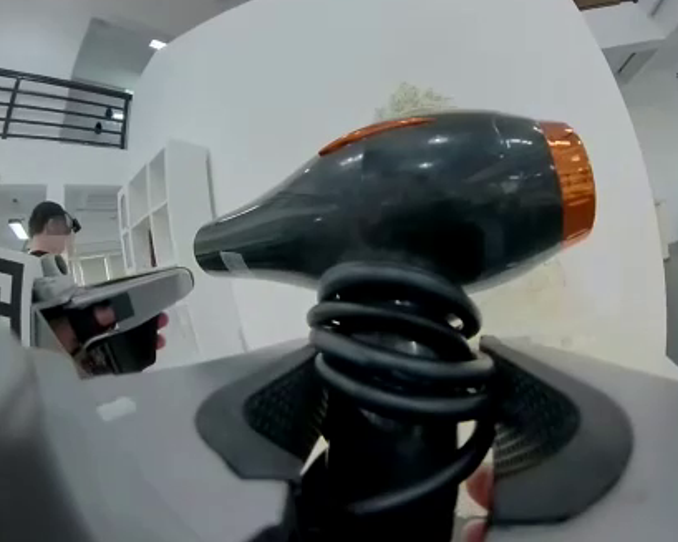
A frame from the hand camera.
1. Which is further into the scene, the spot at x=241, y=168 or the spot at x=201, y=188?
the spot at x=201, y=188
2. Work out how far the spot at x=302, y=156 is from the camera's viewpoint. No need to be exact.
895 millimeters
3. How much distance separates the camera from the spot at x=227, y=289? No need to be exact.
1444 millimeters
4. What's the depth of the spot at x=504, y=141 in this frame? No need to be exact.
67 millimeters
